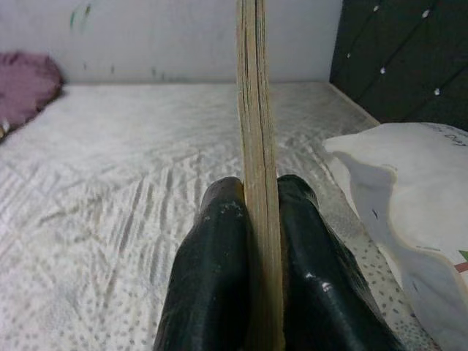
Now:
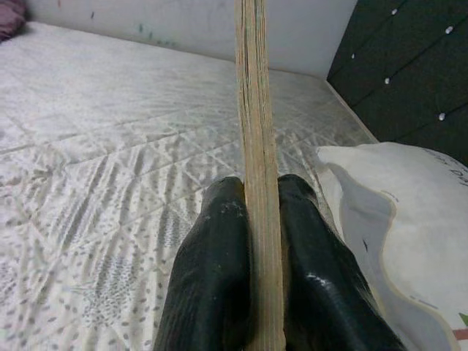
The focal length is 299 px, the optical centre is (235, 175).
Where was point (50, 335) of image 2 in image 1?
[121, 314]
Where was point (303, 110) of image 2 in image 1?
[310, 112]
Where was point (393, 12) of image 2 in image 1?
[375, 9]
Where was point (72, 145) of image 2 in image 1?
[113, 176]
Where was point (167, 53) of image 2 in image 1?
[179, 87]
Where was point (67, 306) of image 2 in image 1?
[130, 293]
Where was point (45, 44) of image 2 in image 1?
[79, 101]
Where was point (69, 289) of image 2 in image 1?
[129, 281]
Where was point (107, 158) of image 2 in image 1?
[143, 181]
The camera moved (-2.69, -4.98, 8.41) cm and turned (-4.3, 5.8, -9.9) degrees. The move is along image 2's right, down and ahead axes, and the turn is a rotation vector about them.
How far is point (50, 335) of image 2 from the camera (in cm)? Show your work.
Match in image 1: (121, 314)
Lens distortion: small
With the camera's turn undone = (121, 314) rotated by (4.3, -5.8, 9.9) degrees = (68, 269)
Parallax in y = 269 − 335 = -66 px
Pixels from centre = 269 − 175 = 94 px
Depth = (focal length × move down − pixels from centre × move ahead) ÷ parallax = (299 × (-4.98) − 94 × 8.41) ÷ (-66) = (-1489.02 − 790.54) ÷ (-66) = -2279.56 ÷ (-66) = 34.5 cm
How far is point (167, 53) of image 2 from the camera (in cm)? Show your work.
Match in image 1: (179, 87)
Lens distortion: small
With the camera's turn undone = (179, 87) rotated by (4.3, -5.8, 9.9) degrees = (164, 48)
Parallax in y = 48 − 53 = -5 px, too small to triangulate
Depth by eye ≈ 118.8 cm
